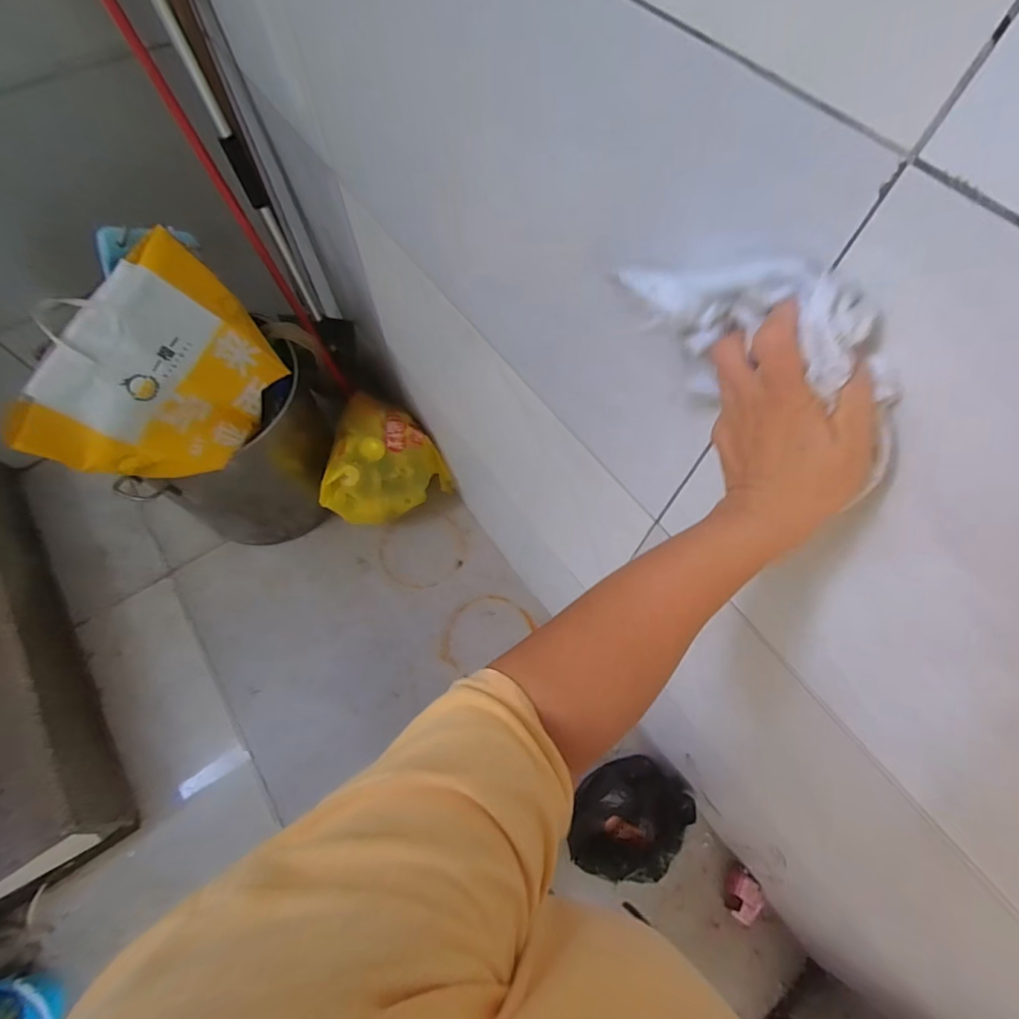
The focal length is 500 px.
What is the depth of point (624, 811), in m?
1.050
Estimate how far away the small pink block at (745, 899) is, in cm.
106.7
